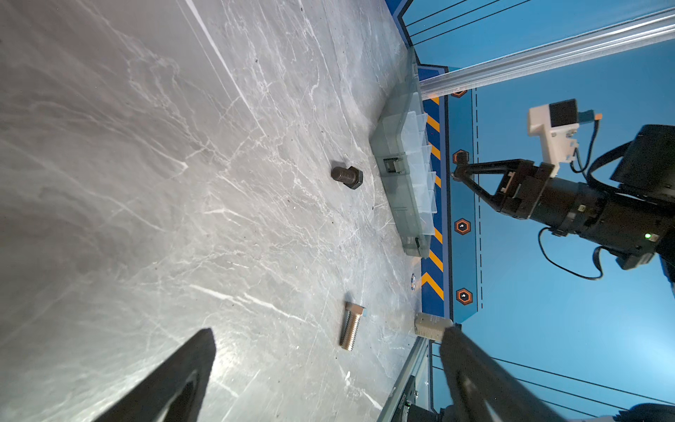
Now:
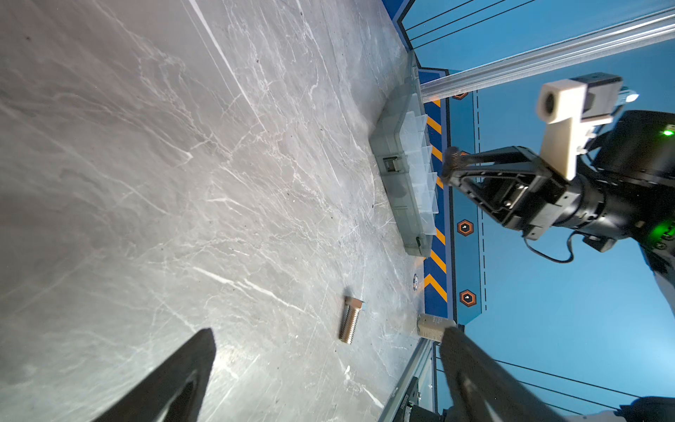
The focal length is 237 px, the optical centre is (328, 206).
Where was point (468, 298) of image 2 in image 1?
[465, 296]
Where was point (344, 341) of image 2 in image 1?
[344, 348]
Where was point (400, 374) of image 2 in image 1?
[397, 374]
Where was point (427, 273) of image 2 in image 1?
[424, 272]
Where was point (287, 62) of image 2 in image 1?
[287, 61]
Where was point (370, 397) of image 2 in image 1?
[370, 400]
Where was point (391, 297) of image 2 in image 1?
[390, 298]
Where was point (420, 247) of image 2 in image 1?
[419, 248]
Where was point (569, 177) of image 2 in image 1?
moved
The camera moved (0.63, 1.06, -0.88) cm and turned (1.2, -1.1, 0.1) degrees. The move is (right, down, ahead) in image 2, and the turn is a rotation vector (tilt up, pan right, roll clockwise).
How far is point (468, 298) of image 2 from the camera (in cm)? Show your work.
In image 1: (465, 296)
Lens distortion: small
Corrected for the turn = (465, 296) rotated by (-1.2, 1.1, -0.1) degrees = (472, 303)
Disparity in y = 303 - 298 = 5 px, too small to triangulate
Estimated depth: about 70.7 cm
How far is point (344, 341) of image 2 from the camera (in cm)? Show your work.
In image 1: (344, 348)
Lens distortion: small, but non-square pixels can throw off triangulation
Estimated depth: about 28.8 cm
